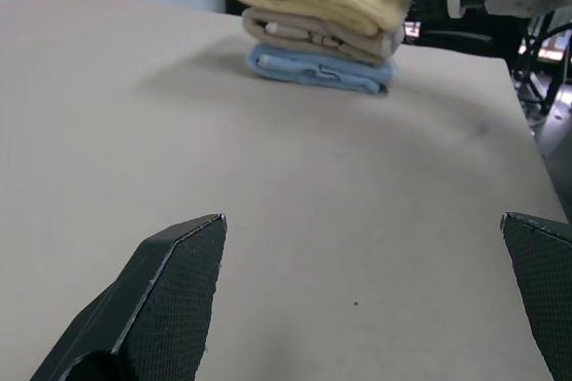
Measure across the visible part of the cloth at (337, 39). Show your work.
Actual size ≈ 16.8 cm
Edges: (243, 27), (397, 47)
Size in the image = √((397 - 243)² + (47 - 27)²) = 155 px
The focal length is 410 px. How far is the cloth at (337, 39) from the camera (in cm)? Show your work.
Distance = focal length · actual size / size in the image = 410 · 16.8 / 155 = 44.4 cm
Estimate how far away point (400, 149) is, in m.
0.34
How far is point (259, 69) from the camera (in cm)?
45.5
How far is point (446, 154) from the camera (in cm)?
34.7
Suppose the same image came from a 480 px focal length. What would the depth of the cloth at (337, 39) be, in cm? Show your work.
Distance = focal length · actual size / size in the image = 480 · 16.8 / 155 = 52.0 cm
